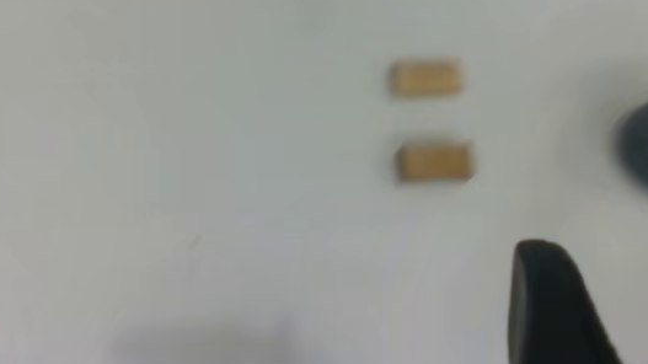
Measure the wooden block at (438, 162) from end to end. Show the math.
Physical span ≈ 6.4 cm
Endpoints: (397, 162), (472, 162)
Span in the image = 472 - 397 = 75 px
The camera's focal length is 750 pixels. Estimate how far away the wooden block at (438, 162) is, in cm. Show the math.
Depth = focal length * physical span / span in the image = 750 * 6.4 / 75 = 64.0 cm
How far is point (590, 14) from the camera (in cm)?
72.2
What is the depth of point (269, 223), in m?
0.627
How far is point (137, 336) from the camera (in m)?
0.590
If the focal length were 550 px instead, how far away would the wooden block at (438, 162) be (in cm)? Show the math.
Depth = focal length * physical span / span in the image = 550 * 6.4 / 75 = 46.9 cm
